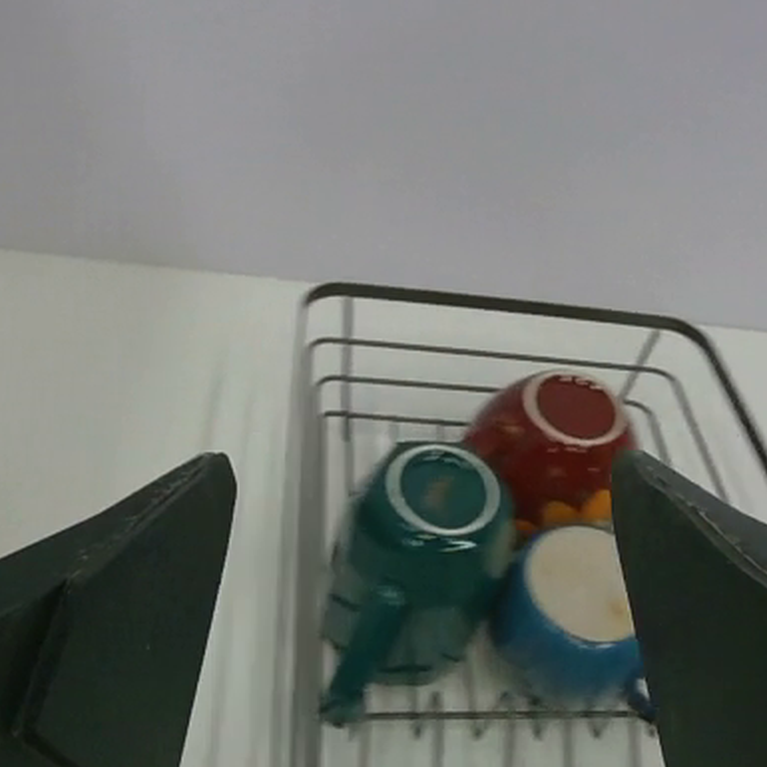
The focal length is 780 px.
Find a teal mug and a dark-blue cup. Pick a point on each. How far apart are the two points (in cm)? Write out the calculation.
Teal mug: pixel (429, 530), depth ≈ 32.0 cm
Dark-blue cup: pixel (560, 628), depth ≈ 35.4 cm
Difference across the image ≈ 8.0 cm
Depth difference = 35.4 − 32.0 = 3.4 cm
Total distance = √(difference across the image² + depth difference²) = √(8.0² + 3.4²) = 8.7 cm
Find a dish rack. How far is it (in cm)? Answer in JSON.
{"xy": [455, 760], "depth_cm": 38.6}
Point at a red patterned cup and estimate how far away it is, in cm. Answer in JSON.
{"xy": [552, 431], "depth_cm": 41.4}
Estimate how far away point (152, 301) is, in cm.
57.4
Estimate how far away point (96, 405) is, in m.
0.50
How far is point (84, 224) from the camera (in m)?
0.57
